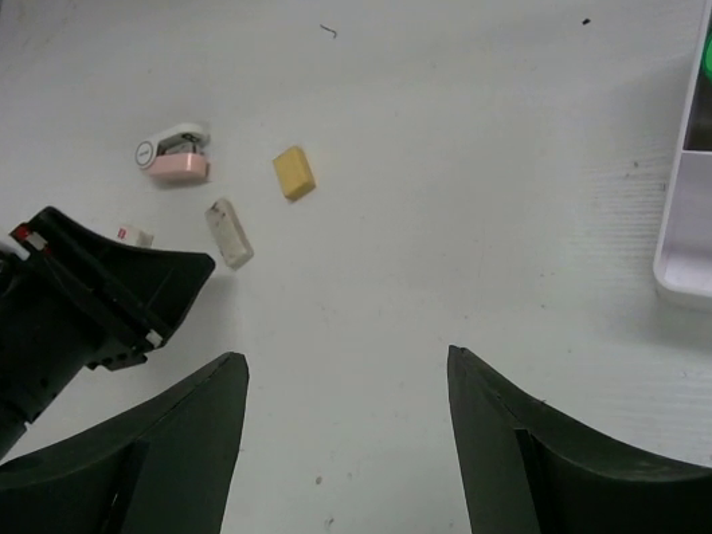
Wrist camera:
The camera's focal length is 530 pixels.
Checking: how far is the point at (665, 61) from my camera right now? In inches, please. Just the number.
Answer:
11.2
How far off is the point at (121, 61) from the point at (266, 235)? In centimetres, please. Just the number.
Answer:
27.5
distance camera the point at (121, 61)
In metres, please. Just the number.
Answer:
0.532
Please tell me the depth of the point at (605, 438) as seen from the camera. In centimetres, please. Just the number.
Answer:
8.3
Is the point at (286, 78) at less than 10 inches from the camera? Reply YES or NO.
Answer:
NO
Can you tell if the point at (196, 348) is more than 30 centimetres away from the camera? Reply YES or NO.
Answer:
YES
